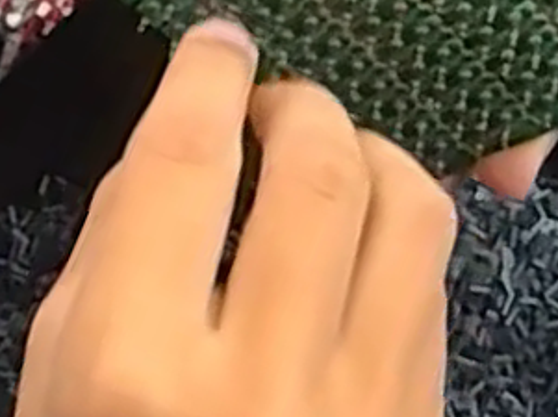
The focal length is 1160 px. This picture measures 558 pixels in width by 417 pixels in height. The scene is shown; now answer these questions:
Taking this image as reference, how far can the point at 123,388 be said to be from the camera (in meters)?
0.179

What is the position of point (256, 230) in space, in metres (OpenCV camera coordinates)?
(-0.004, 0.004, 0.193)

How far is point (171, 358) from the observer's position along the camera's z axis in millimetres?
181

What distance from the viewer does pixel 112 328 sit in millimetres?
183

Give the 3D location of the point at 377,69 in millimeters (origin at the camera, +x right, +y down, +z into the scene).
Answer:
(21, -30, 249)

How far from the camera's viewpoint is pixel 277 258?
0.623 ft

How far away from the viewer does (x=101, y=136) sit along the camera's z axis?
43.3 cm

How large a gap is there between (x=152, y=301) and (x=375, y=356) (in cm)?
4.0

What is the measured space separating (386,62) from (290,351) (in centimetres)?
8.5

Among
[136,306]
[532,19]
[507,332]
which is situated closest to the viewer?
[136,306]

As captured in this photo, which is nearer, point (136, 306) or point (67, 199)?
point (136, 306)

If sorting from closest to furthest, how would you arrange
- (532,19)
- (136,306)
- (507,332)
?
1. (136,306)
2. (532,19)
3. (507,332)

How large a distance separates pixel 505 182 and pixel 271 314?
0.095m

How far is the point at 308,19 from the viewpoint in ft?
0.794

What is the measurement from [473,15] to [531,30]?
12 millimetres

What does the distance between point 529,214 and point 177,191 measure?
166 millimetres

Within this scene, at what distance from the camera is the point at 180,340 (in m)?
0.182

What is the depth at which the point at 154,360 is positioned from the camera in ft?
0.593

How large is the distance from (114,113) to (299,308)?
261 mm

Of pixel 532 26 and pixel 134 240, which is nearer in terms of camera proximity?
pixel 134 240

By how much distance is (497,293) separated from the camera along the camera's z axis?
324 mm

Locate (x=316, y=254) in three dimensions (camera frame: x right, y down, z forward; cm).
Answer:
(0.6, 0.8, 18.9)

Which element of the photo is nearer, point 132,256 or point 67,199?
point 132,256
